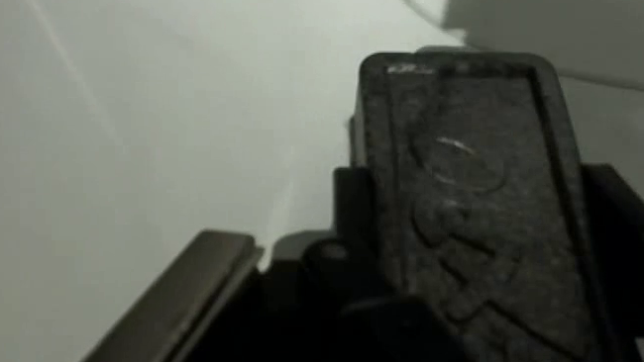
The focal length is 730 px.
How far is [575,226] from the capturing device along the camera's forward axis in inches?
5.96

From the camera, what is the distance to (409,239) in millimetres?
146

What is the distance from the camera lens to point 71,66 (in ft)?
1.157

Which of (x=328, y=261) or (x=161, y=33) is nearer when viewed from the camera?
(x=328, y=261)

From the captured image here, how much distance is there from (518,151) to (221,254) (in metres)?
0.073

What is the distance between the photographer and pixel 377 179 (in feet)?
0.512

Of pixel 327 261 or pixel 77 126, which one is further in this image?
pixel 77 126

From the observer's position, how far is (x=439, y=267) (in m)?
0.143

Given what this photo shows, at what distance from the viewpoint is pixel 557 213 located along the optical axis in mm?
149

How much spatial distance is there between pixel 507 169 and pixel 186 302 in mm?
78

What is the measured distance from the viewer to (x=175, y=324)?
0.104 meters

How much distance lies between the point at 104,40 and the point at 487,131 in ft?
0.818

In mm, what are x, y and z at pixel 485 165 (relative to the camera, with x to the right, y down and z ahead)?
(35, -3, 155)

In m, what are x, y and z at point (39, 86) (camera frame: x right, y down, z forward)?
(-0.135, -0.046, 0.351)

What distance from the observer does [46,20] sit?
1.196ft

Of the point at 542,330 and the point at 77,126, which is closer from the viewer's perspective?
the point at 542,330
